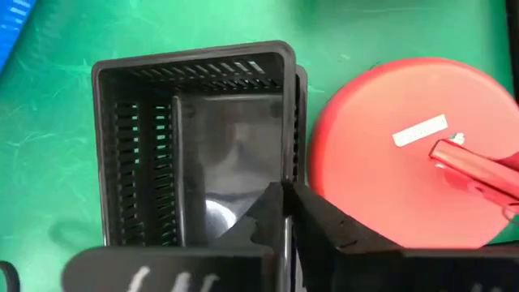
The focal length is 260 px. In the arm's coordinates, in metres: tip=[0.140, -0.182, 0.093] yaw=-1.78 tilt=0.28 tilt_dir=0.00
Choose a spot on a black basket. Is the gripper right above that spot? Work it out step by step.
Black basket: at (200, 109)
Spot straight below the gripper: (282, 162)
Error right in the image ≈ -0.064 m
Error up in the image ≈ 0.041 m
Image right, in the arm's axes = (cos(yaw), sin(yaw)) = (cos(-1.78), sin(-1.78)) = (-0.208, -0.978)
Image up, in the arm's axes = (-sin(yaw), cos(yaw)) = (0.978, -0.208)
Move = error right * image right + error up * image up = -0.064 * (-0.208, -0.978) + 0.041 * (0.978, -0.208) = (0.053, 0.054) m
New position = tip + move = (0.140, -0.182) + (0.053, 0.054) = (0.193, -0.128) m
Distance to move = sqrt(0.053^2 + 0.054^2) = 0.076 m
Lined up (within 0.02 m)? 0.076 >= 0.02, so no
